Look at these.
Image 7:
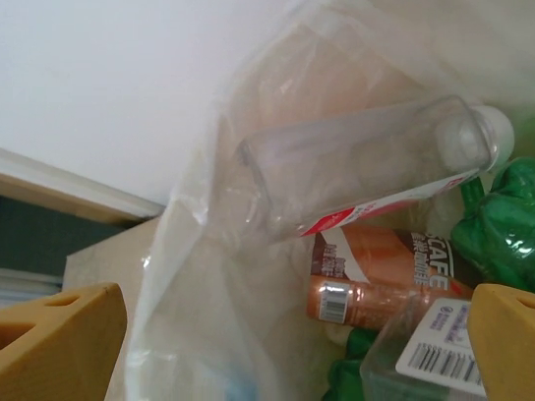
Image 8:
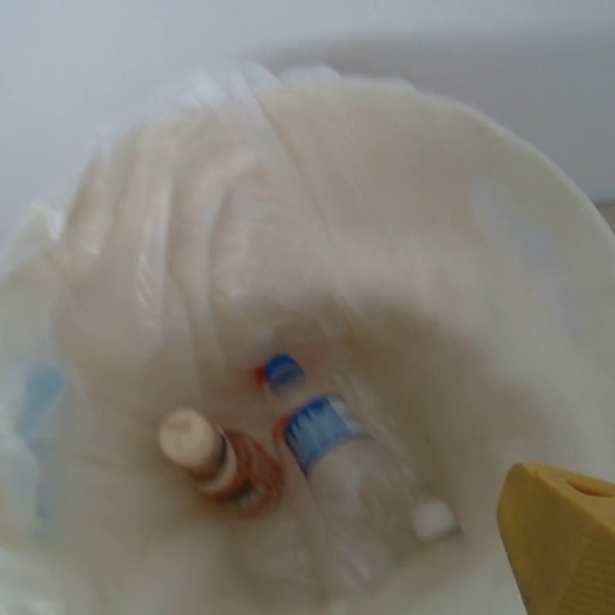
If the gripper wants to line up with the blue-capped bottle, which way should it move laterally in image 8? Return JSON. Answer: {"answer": "right"}
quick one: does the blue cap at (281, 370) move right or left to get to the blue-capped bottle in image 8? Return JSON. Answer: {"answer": "right"}
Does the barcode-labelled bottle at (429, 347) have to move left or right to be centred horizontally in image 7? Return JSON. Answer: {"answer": "left"}
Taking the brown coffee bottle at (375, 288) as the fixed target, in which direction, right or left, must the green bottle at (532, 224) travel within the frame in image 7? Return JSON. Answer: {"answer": "left"}
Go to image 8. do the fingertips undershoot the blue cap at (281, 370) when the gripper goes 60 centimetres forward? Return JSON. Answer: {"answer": false}
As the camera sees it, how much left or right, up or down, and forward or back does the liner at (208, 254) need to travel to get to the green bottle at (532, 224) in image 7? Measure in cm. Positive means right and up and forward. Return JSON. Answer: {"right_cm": 14.6, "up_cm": 1.5, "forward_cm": -0.8}
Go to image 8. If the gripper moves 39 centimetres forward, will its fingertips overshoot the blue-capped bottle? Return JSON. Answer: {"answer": true}
